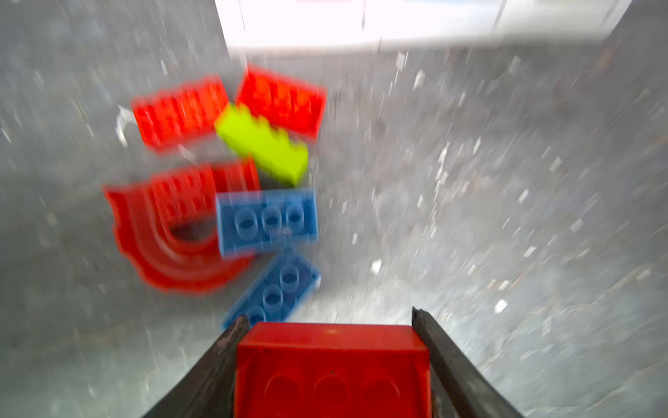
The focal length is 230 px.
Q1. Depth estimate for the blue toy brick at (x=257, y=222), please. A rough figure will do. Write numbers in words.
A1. Fifteen centimetres.

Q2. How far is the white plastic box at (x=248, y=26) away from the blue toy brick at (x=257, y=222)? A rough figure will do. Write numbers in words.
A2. Thirteen centimetres.

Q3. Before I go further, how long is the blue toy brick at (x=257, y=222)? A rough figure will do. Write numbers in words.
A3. Six centimetres.

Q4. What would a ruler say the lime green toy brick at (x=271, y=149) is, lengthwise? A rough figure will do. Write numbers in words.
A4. Seven centimetres.

